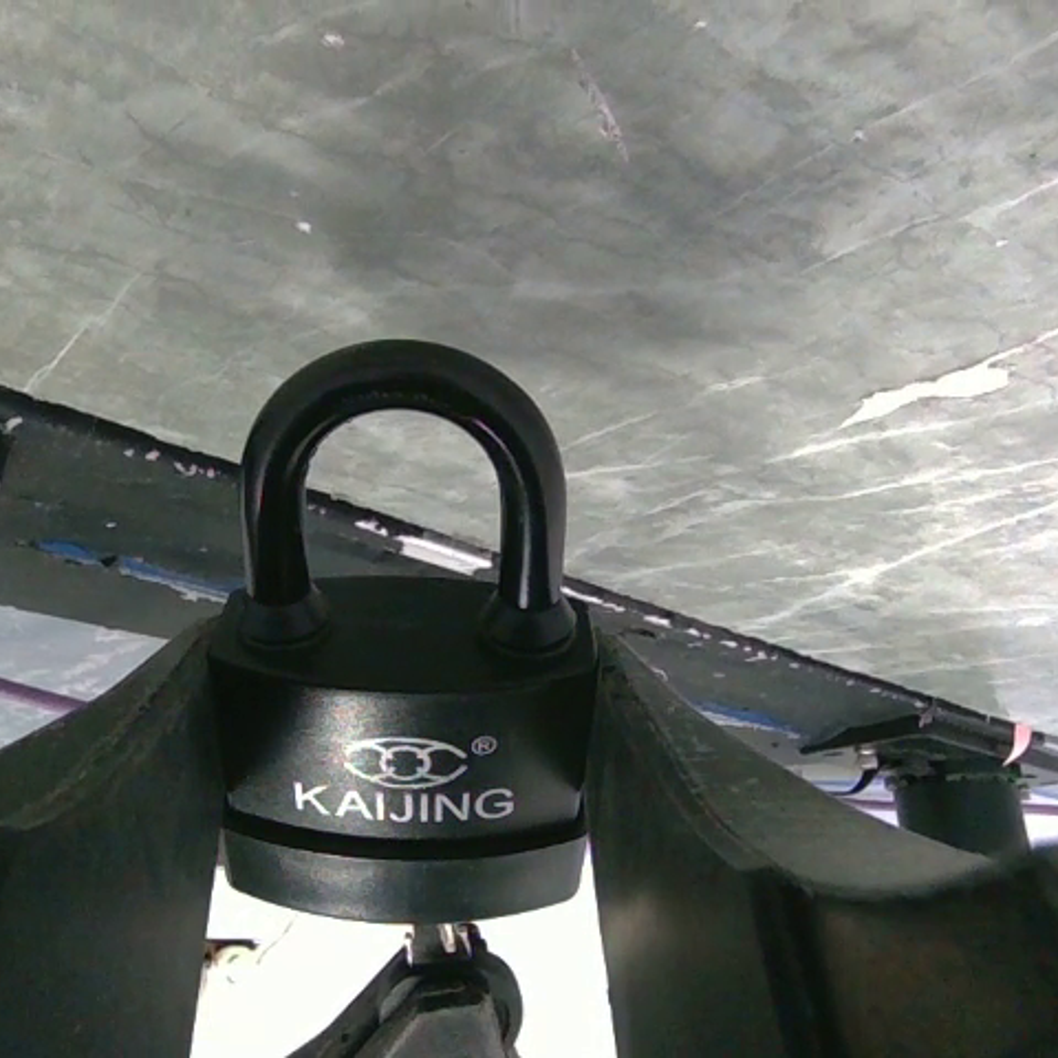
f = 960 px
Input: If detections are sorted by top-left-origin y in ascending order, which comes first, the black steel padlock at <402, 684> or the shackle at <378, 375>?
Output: the shackle
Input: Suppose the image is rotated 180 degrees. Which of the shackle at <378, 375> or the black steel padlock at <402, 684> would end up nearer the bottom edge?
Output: the shackle
